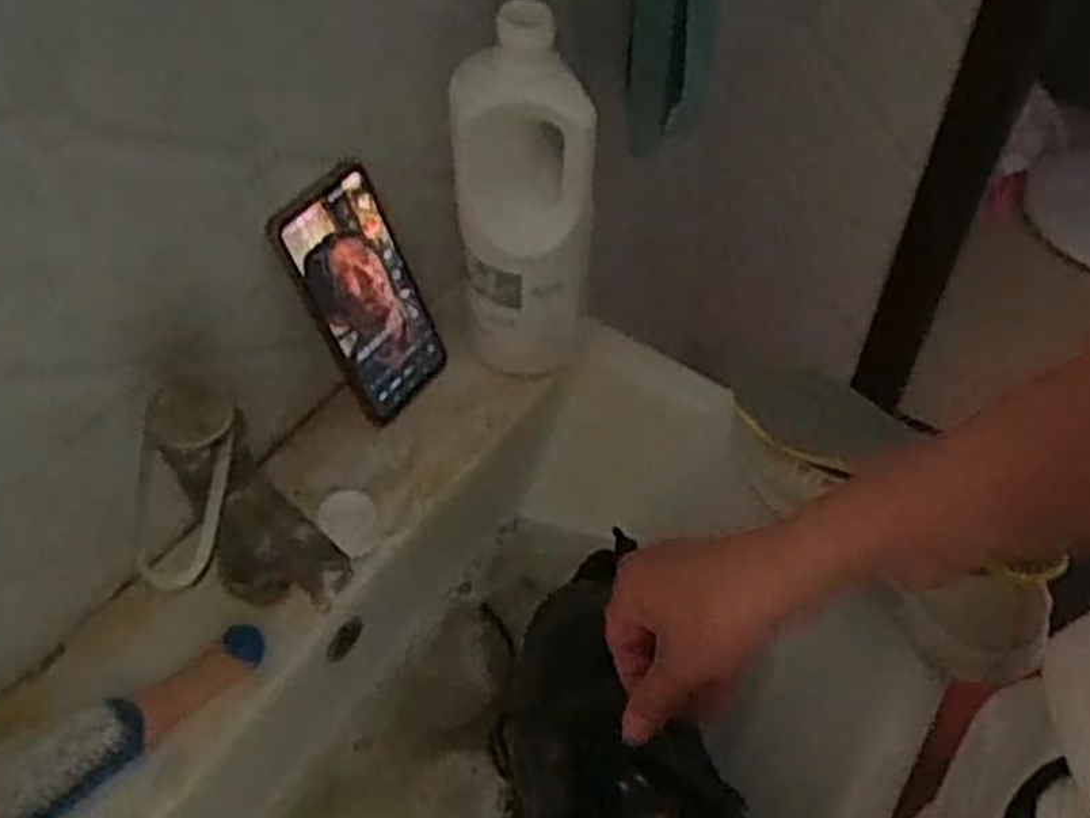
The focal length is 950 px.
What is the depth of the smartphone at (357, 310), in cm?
62.0
